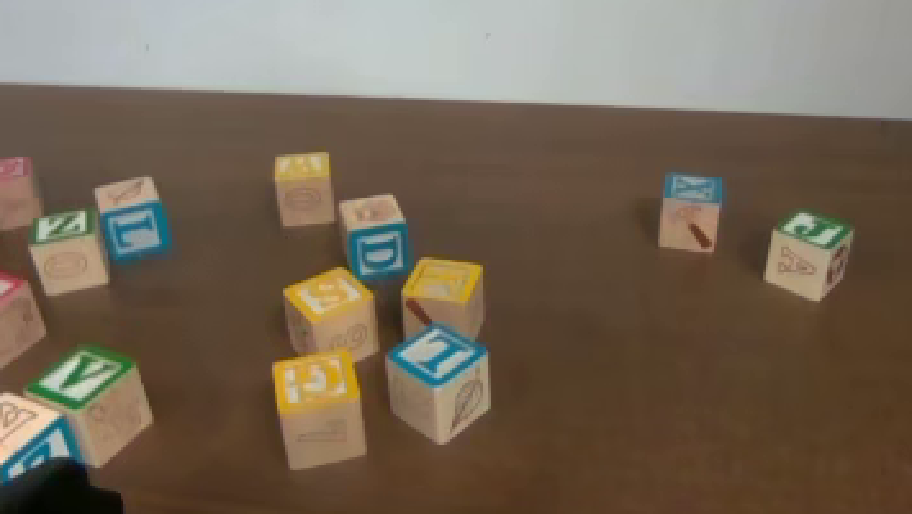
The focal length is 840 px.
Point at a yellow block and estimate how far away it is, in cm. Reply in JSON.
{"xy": [314, 379], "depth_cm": 32.1}
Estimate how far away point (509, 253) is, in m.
0.457
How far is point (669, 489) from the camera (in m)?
0.314
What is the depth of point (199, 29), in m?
0.630
